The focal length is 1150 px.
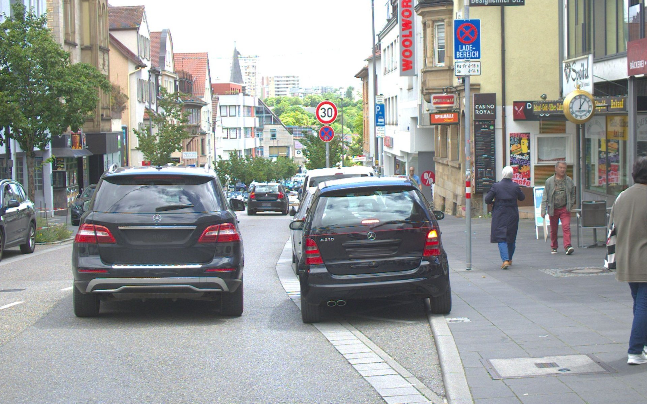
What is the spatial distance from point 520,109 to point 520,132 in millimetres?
693

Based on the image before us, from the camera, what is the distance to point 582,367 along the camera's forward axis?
917 centimetres

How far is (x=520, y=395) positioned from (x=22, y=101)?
78.5ft

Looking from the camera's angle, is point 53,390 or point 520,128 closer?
point 53,390

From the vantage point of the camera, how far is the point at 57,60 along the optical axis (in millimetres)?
29544

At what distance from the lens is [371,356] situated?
10.5 metres

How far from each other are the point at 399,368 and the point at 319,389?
47.3 inches

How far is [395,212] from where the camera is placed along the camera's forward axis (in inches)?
533

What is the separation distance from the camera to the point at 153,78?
250ft

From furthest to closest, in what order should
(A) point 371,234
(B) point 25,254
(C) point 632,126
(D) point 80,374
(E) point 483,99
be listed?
(E) point 483,99 > (C) point 632,126 > (B) point 25,254 > (A) point 371,234 > (D) point 80,374

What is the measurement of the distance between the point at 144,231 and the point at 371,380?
384cm

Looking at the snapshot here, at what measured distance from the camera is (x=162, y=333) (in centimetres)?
1184

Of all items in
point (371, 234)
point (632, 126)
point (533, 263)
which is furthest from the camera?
point (632, 126)

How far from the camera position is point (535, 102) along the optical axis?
3545 centimetres

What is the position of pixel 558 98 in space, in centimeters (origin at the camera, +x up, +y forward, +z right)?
(304, 3549, 729)

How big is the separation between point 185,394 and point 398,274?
4.35 m

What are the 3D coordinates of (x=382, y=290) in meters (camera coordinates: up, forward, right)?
(-0.97, 12.25, 0.65)

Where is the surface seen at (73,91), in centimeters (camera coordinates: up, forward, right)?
(274, 2985, -641)

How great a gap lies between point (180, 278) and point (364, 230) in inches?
80.5

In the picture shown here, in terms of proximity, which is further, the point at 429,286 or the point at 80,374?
the point at 429,286

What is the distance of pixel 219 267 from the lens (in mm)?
12142

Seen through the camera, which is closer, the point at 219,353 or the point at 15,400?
the point at 15,400

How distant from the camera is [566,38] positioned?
1393 inches
